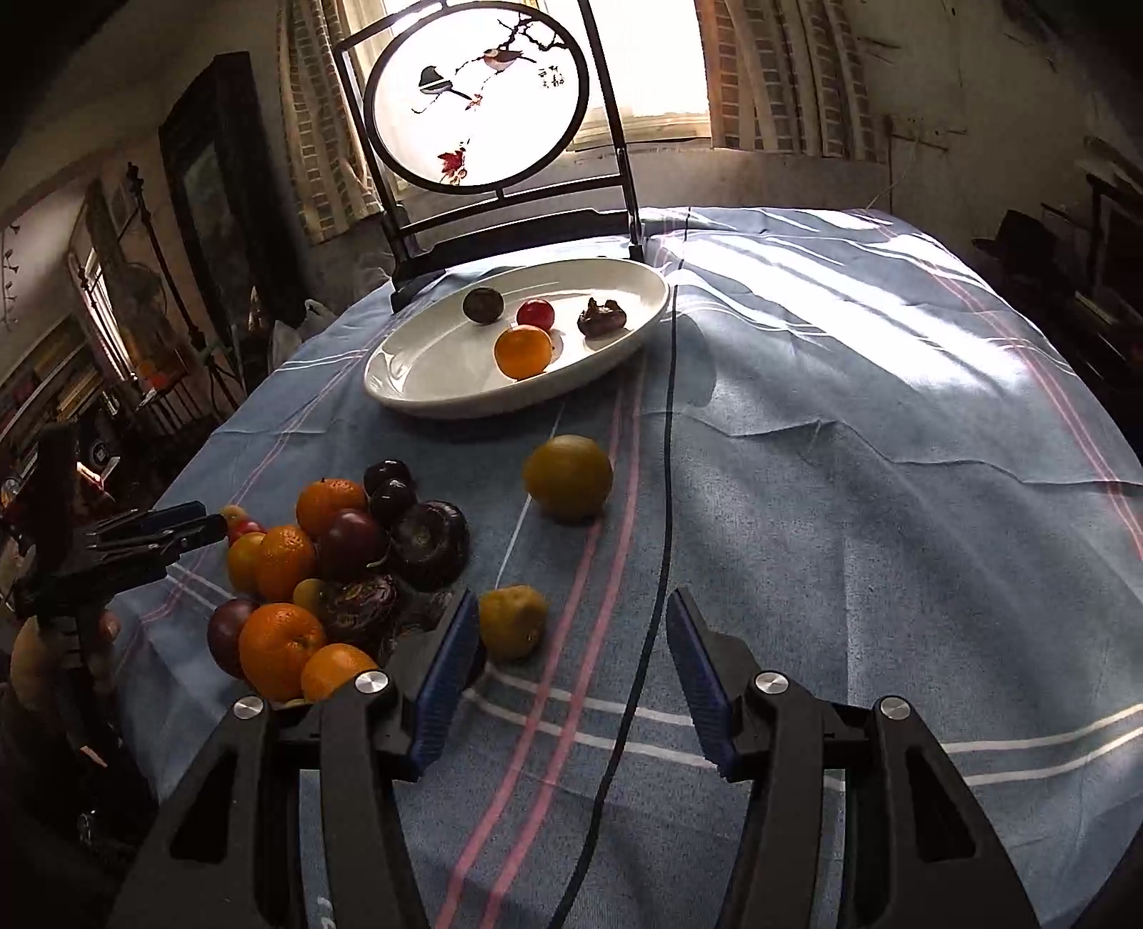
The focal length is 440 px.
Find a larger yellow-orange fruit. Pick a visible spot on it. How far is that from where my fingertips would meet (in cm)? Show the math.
Where the fingertips would meet: at (578, 608), depth: about 12.9 cm
Larger yellow-orange fruit: at (568, 477), depth: about 19.1 cm
Forward = object depth - fingertip depth = 19.1 - 12.9 = 6.2 cm
Right of the fingertips: about -0.4 cm
Down from the fingertips: about -4.0 cm
Distance = sqrt(forward^2 + right^2 + down^2) = sqrt(6.2^2 + (-0.4)^2 + (-4.0)^2) = 7.4 cm
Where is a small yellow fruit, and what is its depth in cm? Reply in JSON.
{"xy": [511, 620], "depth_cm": 15.2}
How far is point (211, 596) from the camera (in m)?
0.223
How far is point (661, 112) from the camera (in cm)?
83.9
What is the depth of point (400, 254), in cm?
55.2
